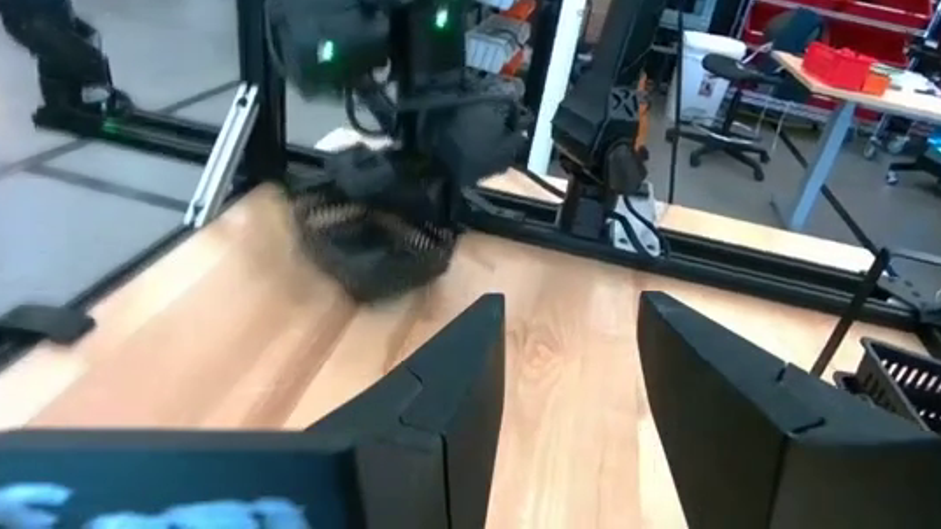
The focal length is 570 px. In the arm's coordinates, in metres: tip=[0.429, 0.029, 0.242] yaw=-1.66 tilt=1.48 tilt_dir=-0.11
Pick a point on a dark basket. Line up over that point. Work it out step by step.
Dark basket: at (374, 249)
Where the gripper would land: below the picture
Gap right in the picture ≈ -0.103 m
Gap up in the picture ≈ 0.331 m
Picture right, in the arm's axes = (cos(yaw), sin(yaw)) = (cos(-1.66), sin(-1.66)) = (-0.089, -0.996)
Picture up, in the arm's axes = (-sin(yaw), cos(yaw)) = (0.996, -0.089)
Move = gap right × picture right + gap up × picture up = -0.103 × (-0.089, -0.996) + 0.331 × (0.996, -0.089) = (0.339, 0.073) m
Target = tip + move = (0.429, 0.029) + (0.339, 0.073) = (0.768, 0.102) m
Distance to move = √(0.339² + 0.073²) = 0.347 m
Lined up before the move (within 0.02 m)? 0.347 ≥ 0.02, so no
